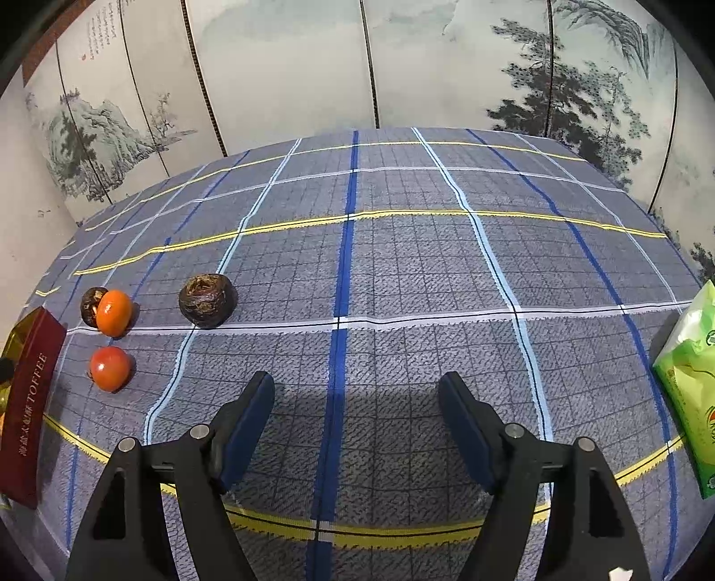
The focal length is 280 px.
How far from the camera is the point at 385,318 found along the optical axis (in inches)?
6.08

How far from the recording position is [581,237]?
182 millimetres

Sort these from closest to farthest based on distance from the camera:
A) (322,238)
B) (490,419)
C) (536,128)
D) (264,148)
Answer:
(490,419) < (322,238) < (264,148) < (536,128)

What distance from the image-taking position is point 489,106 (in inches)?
20.96

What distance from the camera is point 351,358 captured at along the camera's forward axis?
14.1 centimetres

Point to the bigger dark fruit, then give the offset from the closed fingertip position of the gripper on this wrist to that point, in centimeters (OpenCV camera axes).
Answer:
(206,300), offset (-9.6, -3.8, 2.7)

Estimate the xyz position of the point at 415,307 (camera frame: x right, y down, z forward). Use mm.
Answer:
(35, 2, 157)

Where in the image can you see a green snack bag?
[690,380]

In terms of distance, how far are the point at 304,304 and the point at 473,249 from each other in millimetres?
126

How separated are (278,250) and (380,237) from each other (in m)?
0.082

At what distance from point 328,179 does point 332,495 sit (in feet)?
0.975

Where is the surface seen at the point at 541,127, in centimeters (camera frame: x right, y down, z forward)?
(51.5, -48.8, 51.1)

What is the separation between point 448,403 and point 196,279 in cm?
16.5

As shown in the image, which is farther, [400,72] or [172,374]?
[400,72]

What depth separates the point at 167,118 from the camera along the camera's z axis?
0.686 metres

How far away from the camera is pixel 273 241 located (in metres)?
0.221

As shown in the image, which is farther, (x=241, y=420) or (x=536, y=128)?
(x=536, y=128)

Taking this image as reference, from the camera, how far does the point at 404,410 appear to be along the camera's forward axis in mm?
118

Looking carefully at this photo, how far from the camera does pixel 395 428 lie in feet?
0.372
